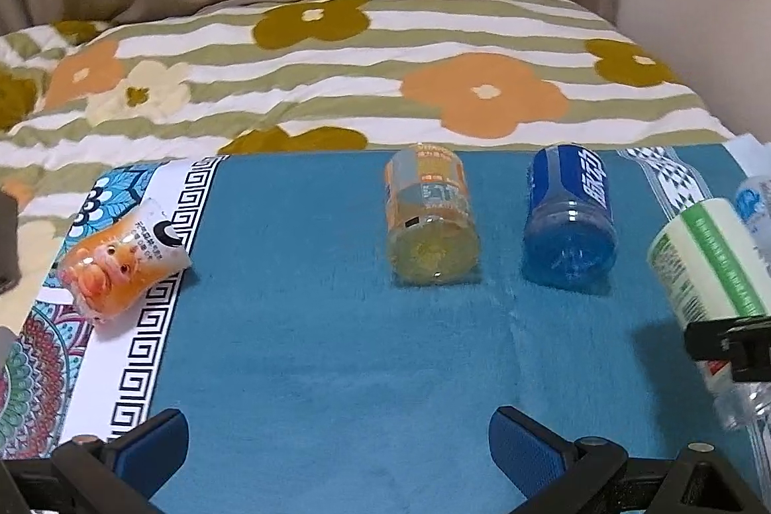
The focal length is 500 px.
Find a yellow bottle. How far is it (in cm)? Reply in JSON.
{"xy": [434, 244], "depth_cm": 29.8}
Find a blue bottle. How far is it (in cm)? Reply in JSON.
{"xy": [570, 235], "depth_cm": 28.0}
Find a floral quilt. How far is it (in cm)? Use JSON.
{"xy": [36, 112], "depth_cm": 98.1}
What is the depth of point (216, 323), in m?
0.32
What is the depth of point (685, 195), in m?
0.36
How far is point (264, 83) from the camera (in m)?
0.87
